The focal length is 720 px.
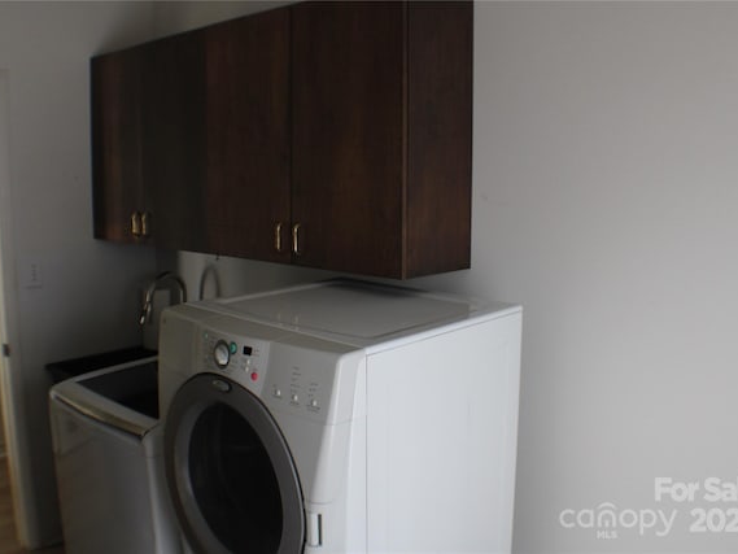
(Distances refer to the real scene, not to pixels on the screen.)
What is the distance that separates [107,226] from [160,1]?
1.00 m

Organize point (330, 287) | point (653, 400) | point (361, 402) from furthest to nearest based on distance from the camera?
point (330, 287), point (653, 400), point (361, 402)

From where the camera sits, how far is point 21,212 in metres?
2.84

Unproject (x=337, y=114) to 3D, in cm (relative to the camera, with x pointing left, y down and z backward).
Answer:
(8, -43, -190)

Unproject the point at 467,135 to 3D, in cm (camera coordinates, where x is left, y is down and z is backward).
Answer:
(-27, -39, -197)

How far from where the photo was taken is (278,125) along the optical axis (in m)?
2.08

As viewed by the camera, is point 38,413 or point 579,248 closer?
point 579,248

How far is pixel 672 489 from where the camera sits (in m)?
1.71

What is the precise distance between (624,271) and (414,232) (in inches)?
20.5

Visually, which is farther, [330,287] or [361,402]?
[330,287]

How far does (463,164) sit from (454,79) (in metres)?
0.23

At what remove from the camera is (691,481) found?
167cm

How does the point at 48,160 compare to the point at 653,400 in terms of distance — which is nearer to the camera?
the point at 653,400

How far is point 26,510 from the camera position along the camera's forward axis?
2.97m

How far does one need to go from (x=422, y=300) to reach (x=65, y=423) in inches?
46.7

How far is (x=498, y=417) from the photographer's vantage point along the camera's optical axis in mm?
1815

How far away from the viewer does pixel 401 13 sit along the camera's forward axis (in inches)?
67.4

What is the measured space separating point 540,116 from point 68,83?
2.00 m

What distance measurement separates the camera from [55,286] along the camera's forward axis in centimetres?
297

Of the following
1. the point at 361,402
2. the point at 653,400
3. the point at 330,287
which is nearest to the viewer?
the point at 361,402

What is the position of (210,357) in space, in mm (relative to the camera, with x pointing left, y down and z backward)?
(362, 184, -1641)

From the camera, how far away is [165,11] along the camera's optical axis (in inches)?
121

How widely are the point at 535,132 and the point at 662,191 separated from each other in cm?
37
